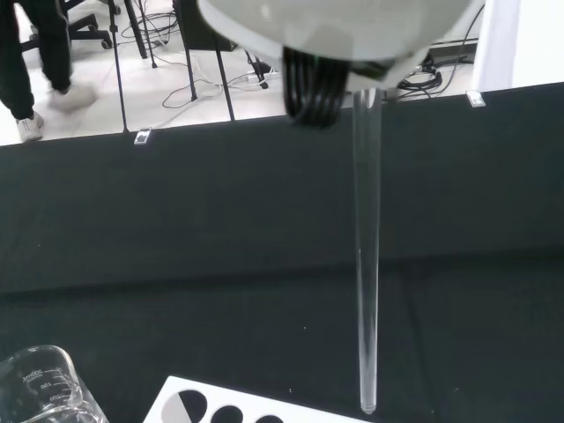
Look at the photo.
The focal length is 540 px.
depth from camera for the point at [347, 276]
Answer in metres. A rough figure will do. 0.56
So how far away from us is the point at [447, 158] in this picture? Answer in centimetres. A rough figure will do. 69
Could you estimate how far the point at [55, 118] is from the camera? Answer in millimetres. 2593
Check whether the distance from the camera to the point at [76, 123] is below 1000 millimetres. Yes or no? No.
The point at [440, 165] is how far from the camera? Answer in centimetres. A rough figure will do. 68
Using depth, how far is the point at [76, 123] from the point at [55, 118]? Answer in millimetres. 152
